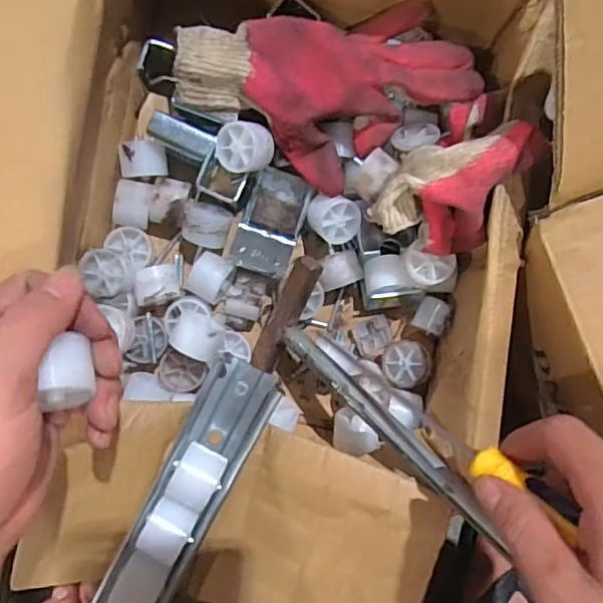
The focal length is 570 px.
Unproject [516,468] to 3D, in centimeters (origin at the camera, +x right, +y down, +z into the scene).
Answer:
(10.6, 8.3, 28.4)

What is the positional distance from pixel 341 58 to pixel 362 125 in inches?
2.00

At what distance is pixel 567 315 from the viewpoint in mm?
336

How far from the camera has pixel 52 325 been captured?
236 millimetres

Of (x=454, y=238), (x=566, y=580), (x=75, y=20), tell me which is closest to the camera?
(x=566, y=580)

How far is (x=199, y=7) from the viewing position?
48.2 cm

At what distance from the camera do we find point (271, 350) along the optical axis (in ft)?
1.372

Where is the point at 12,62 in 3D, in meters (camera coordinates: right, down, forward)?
(-0.165, -0.136, 0.320)

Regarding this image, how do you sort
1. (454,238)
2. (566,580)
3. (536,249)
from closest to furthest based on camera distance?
(566,580), (536,249), (454,238)

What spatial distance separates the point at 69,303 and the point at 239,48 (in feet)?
0.754

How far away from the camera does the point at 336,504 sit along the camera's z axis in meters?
0.359

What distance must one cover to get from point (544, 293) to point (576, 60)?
0.443 feet

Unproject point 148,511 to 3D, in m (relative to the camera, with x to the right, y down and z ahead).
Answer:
(-0.090, 0.124, 0.337)

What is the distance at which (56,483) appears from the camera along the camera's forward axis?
0.340 meters

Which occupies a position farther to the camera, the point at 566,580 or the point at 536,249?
the point at 536,249

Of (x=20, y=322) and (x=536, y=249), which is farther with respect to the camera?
(x=536, y=249)

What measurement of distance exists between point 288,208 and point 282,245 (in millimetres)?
28

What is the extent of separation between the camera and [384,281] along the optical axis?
428mm

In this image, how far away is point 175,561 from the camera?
1.095ft

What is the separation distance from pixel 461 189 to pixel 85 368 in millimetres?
228

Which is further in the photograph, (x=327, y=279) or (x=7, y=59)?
(x=327, y=279)

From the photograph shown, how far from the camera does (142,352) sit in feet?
1.383

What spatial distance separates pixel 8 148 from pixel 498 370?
1.030ft
